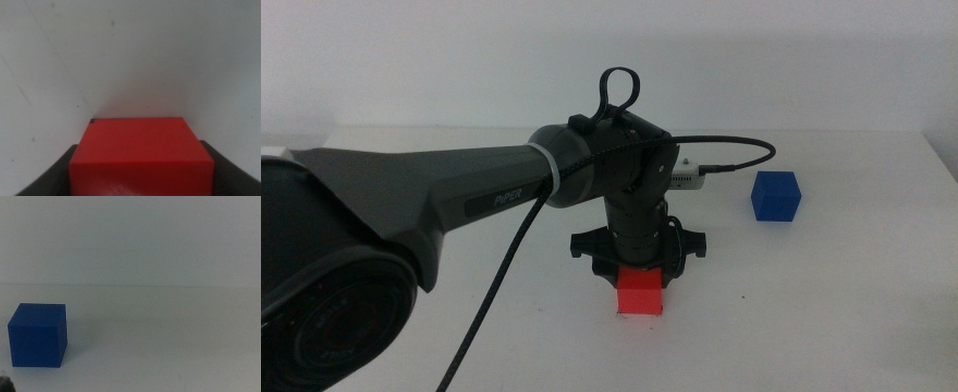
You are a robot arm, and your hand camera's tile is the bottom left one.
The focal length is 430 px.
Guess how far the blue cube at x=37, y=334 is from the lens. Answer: Roughly 43.6cm.
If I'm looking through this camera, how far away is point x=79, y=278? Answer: Point x=79, y=278 sits about 65.3cm away.
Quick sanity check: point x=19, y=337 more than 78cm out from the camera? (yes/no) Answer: no
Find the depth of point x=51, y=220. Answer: The camera is 61.5cm from point x=51, y=220.
